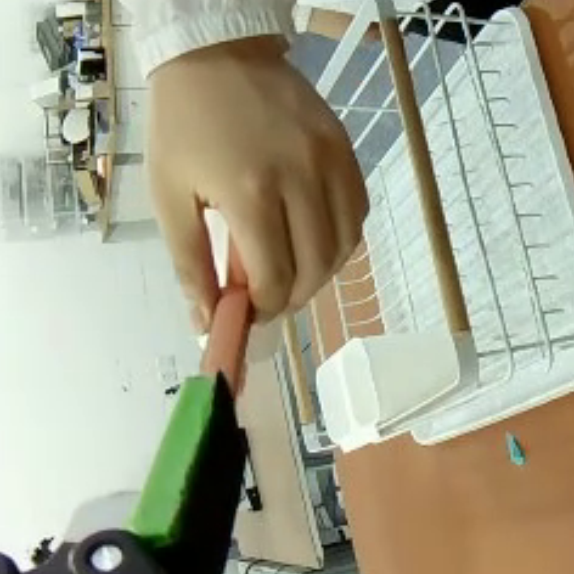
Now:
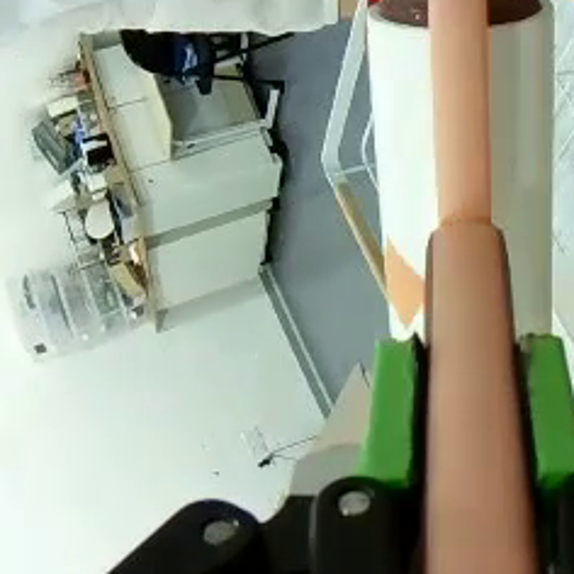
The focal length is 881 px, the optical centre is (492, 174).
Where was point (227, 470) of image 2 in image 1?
[135, 388]
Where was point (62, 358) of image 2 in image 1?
[8, 243]
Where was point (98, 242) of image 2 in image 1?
[70, 145]
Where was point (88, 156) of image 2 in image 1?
[82, 65]
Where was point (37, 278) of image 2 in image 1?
[5, 162]
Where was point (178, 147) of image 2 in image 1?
hidden
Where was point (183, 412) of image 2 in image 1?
[107, 323]
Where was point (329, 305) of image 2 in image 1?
hidden
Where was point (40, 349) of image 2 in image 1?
out of view
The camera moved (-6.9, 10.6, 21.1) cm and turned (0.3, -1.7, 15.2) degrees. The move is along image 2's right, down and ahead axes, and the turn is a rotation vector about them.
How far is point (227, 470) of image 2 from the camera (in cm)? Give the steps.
Match in image 1: (135, 388)
Lens distortion: too large to triangulate
Estimated depth ≈ 465.0 cm
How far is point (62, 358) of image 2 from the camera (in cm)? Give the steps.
Match in image 1: (8, 243)
Lens distortion: too large to triangulate
Estimated depth ≈ 450.9 cm
